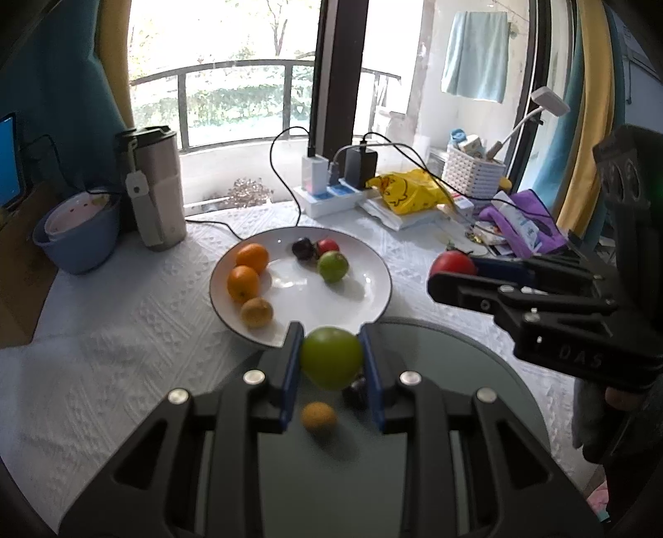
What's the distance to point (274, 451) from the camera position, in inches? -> That's 5.6in.
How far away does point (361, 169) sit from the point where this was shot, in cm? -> Around 39.3cm.
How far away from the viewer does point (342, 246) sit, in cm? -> That's 30.2cm.
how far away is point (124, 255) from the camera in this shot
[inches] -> It's roughly 11.0in from the lens.
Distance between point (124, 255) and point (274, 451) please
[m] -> Around 0.328m.
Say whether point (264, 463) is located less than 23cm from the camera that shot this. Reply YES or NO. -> YES
